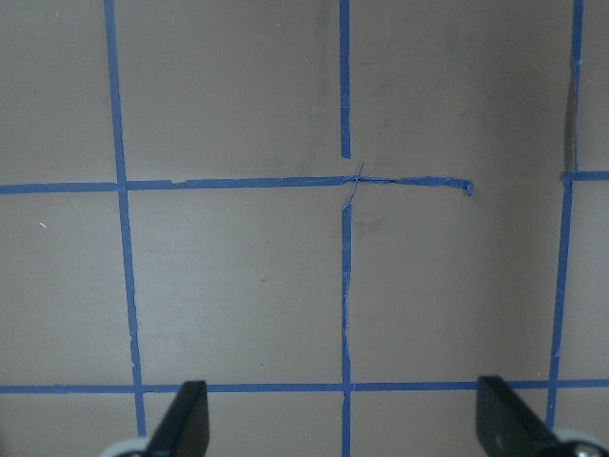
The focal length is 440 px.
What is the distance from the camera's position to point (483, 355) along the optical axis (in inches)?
19.65

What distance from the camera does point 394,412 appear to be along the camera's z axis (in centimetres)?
51.2

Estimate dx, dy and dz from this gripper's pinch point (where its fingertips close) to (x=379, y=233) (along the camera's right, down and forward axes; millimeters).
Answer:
(68, -54, 320)

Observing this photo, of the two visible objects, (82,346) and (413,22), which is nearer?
(413,22)

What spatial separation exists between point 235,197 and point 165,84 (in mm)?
138

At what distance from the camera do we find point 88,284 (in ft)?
1.631

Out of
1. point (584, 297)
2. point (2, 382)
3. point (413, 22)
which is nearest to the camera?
point (413, 22)

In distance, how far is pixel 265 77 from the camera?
0.458 meters

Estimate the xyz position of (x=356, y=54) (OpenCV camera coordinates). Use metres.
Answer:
(0.052, -0.180, 0.452)

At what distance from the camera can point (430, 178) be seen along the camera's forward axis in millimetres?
470

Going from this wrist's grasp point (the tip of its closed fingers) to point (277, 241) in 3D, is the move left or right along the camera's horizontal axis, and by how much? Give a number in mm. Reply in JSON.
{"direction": "left", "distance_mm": 43}

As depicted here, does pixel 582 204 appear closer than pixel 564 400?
Yes

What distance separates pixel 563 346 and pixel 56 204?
23.06 inches

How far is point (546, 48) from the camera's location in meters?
0.447

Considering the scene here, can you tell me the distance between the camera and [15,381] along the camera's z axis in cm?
51.8

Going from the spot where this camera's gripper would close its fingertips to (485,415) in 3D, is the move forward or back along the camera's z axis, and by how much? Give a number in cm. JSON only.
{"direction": "back", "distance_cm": 2.2}

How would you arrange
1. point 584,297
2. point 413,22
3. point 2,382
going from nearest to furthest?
point 413,22 < point 584,297 < point 2,382

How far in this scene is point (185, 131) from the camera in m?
0.469

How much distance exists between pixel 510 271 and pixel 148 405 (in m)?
0.440

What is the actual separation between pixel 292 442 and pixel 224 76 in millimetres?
420

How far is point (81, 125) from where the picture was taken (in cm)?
47.0

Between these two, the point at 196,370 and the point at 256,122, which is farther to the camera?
the point at 196,370

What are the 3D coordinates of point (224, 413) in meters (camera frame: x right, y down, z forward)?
(-0.096, 0.215, 0.518)

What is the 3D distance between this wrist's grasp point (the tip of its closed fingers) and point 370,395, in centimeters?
37.9

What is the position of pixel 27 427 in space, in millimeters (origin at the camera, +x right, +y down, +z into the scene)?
(-334, 237, 526)

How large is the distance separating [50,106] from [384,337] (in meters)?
0.441

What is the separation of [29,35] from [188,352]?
1.245ft
